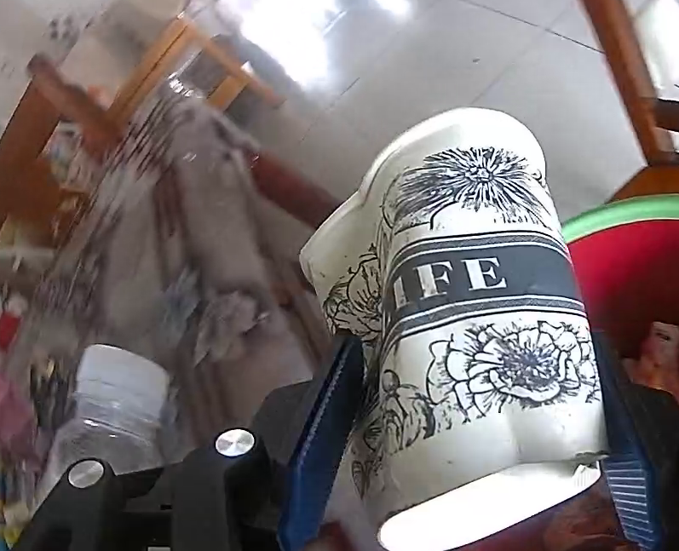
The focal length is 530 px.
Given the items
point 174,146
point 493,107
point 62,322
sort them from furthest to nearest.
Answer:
point 493,107, point 62,322, point 174,146

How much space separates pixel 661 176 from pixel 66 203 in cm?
94.3

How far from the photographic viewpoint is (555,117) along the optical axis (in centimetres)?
116.8

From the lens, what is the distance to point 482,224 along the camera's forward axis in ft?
0.337

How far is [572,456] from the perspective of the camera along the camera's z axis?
0.081 m

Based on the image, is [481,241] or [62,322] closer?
[481,241]

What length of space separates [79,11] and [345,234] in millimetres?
4006

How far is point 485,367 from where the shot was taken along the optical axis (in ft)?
0.290

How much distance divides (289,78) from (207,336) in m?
2.158

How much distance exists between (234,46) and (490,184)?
3.019 m

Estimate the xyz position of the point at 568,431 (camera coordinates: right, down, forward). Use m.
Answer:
(0.038, 0.028, 0.082)

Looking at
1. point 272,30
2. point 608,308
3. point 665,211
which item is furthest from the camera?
point 272,30

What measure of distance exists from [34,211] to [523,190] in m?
0.973

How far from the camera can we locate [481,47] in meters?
1.470

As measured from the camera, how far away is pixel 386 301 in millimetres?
110

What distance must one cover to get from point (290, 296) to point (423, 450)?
0.963 feet

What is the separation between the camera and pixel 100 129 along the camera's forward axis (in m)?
0.791

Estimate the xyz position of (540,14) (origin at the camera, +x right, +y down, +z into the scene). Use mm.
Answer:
(578, -786, 1348)

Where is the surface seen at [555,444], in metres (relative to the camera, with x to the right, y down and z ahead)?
(0.036, 0.030, 0.082)

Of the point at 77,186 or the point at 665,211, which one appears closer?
the point at 665,211

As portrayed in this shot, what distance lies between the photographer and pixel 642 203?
0.811 feet

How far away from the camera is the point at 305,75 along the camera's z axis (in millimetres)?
2184

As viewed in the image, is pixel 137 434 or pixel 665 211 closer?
pixel 665 211
